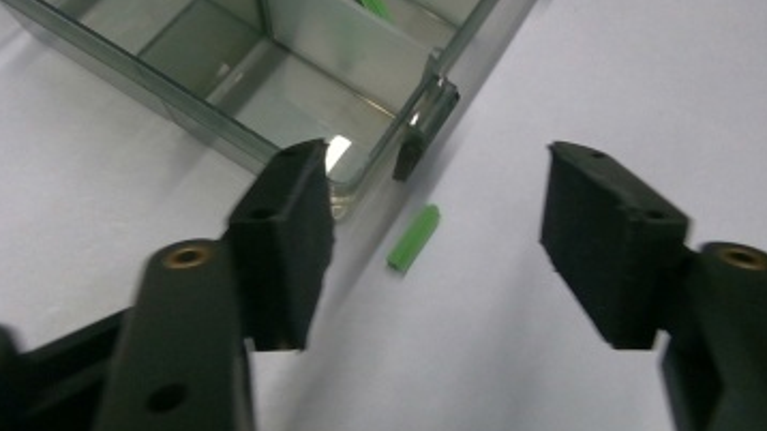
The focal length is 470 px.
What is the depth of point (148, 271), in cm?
7.2
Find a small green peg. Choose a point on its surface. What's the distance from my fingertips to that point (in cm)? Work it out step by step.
Where the fingertips would meet: pixel (431, 198), depth ≈ 10.8 cm
Small green peg: pixel (414, 239), depth ≈ 15.3 cm
Forward = object depth - fingertip depth = 15.3 - 10.8 = 4.5 cm
Right of the fingertips ≈ -0.4 cm
Down from the fingertips ≈ 1.1 cm
Straight-line distance = sqrt(forward^2 + right^2 + down^2) = sqrt(4.5^2 + (-0.4)^2 + 1.1^2) = 4.6 cm
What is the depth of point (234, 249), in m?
0.078
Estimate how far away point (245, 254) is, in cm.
7.8
